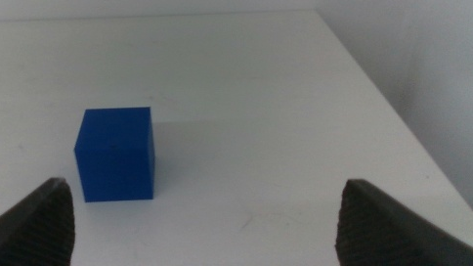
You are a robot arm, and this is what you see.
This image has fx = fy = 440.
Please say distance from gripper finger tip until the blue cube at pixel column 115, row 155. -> 186 millimeters
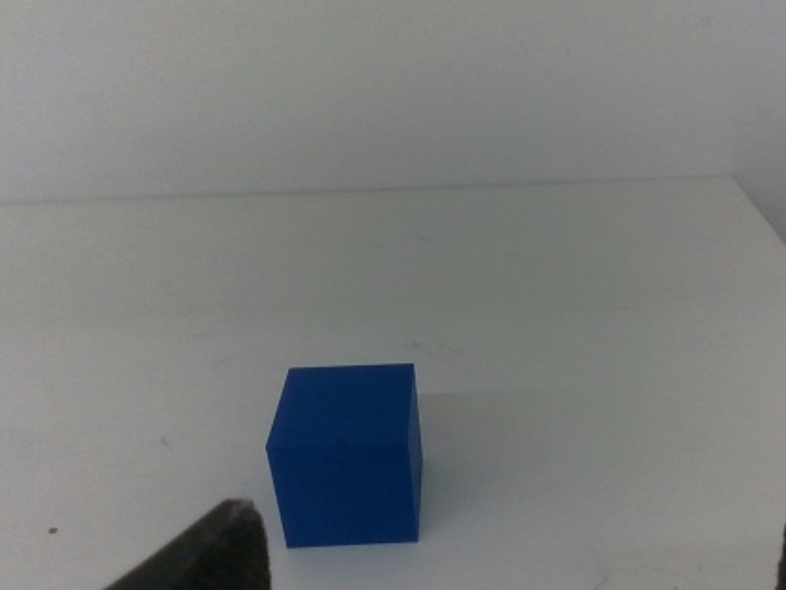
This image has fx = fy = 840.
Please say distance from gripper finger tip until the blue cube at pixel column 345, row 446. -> 184 millimeters
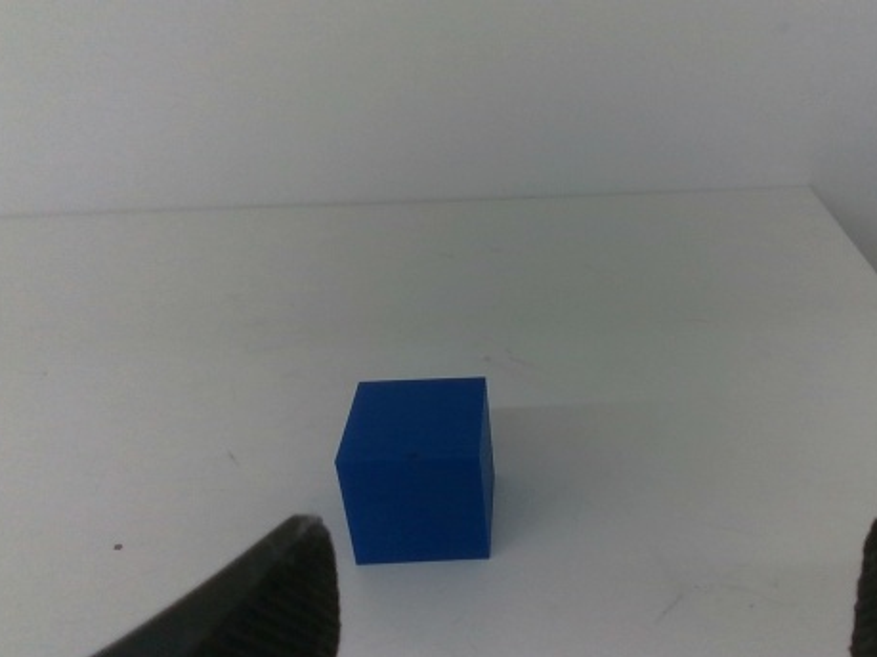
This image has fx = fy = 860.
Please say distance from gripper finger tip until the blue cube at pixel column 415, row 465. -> 185 millimeters
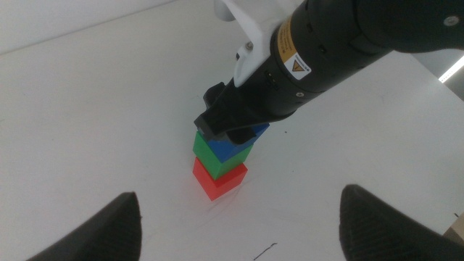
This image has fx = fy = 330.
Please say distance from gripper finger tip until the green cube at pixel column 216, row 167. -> 269 millimeters
